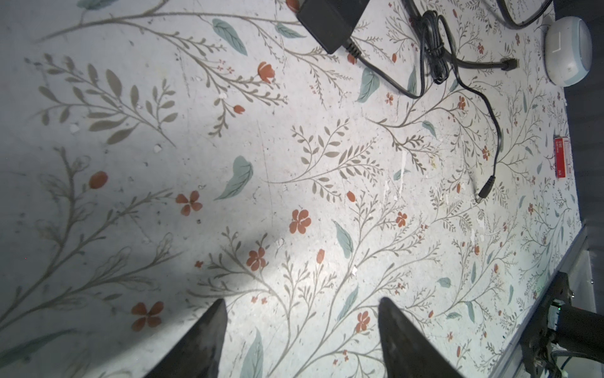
the spot at pixel column 77, row 83 depth from viewpoint (inches): 3.7
the spot at pixel column 170, row 150 depth from viewpoint (inches): 4.3
the spot at pixel column 453, row 82 depth from viewpoint (inches): 9.4
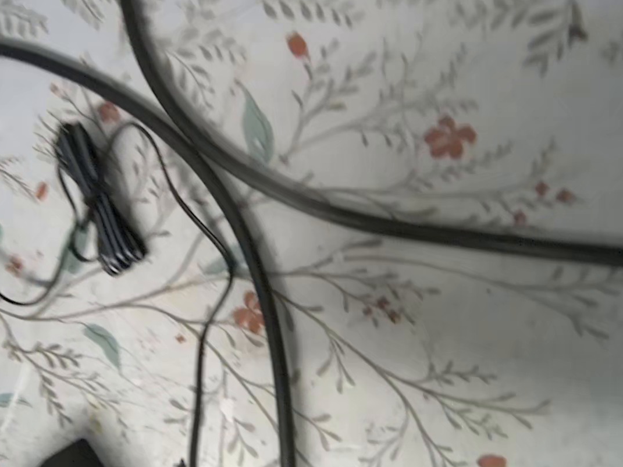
the spot at pixel column 423, row 432 depth from viewpoint (inches): 5.5
the spot at pixel column 90, row 40 depth from viewpoint (inches): 6.7
the spot at pixel column 435, row 371 depth from viewpoint (inches): 5.5
